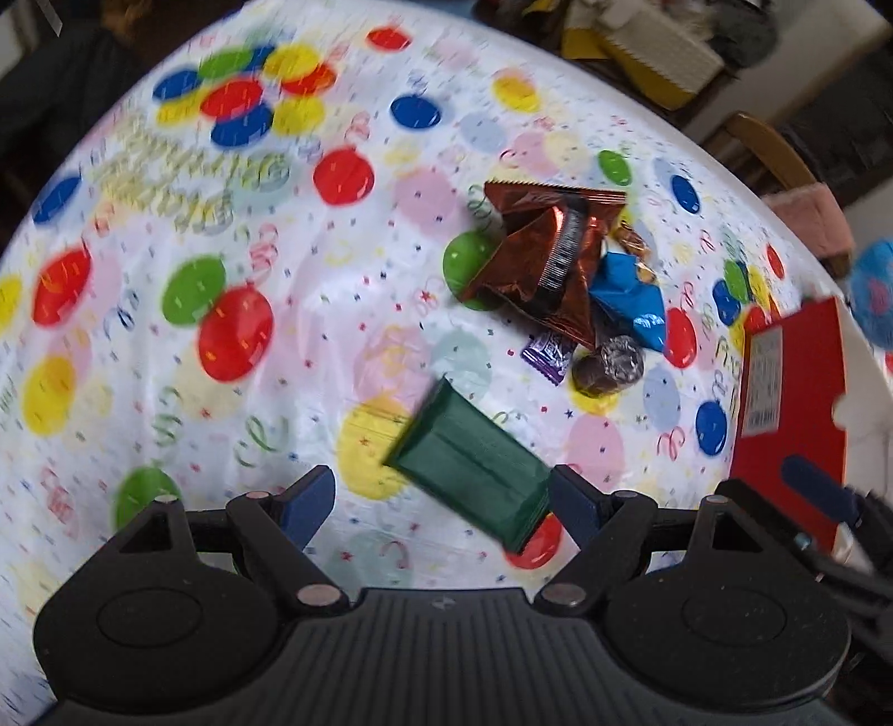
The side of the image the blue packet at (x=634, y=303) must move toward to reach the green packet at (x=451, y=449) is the left.
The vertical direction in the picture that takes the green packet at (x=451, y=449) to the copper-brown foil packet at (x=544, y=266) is up.
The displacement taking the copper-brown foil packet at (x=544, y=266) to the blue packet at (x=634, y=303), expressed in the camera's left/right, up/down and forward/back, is 2.4 inches to the right, 0.5 inches down and 0.9 inches forward.
